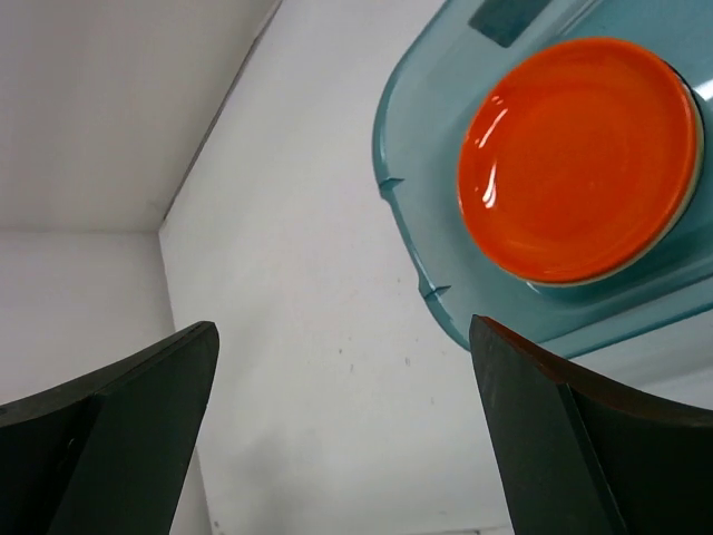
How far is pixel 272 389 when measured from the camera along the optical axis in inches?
25.48

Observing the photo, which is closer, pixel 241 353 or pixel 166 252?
pixel 241 353

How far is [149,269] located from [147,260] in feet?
0.080

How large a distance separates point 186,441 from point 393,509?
0.407 meters

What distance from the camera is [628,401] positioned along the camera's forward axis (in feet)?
0.248

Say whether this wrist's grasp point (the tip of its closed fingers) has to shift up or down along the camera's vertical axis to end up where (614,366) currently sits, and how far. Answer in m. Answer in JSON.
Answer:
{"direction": "down", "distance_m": 0.047}

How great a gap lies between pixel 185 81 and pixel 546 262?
2.240ft

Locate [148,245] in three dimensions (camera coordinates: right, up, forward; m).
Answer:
(-0.515, 0.061, 1.075)

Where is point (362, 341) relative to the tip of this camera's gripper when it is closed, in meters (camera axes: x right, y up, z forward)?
(0.010, -0.061, 0.348)

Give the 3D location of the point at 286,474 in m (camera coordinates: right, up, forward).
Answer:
(-0.101, -0.288, 0.620)

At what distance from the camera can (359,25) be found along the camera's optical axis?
0.497 metres

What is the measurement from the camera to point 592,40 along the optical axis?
0.839 feet

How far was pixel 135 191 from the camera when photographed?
936mm

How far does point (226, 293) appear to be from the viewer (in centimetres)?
75.8

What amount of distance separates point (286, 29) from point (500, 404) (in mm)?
632

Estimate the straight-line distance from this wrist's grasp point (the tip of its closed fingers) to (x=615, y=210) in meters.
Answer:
0.196

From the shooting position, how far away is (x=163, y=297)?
1031 millimetres

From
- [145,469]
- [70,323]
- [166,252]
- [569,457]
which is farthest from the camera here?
[166,252]

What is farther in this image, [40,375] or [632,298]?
[40,375]

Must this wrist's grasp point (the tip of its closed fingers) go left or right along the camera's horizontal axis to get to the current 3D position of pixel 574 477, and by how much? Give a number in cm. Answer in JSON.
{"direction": "right", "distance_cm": 4.3}

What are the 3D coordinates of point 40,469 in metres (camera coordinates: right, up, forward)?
(-0.049, -0.031, 0.068)

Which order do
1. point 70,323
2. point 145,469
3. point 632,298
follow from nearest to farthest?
point 145,469
point 632,298
point 70,323

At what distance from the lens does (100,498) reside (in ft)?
0.271

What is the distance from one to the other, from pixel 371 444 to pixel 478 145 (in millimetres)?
336

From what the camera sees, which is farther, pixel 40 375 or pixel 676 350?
pixel 40 375

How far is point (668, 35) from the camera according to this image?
27.5 cm

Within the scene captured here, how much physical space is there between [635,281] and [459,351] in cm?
15.7
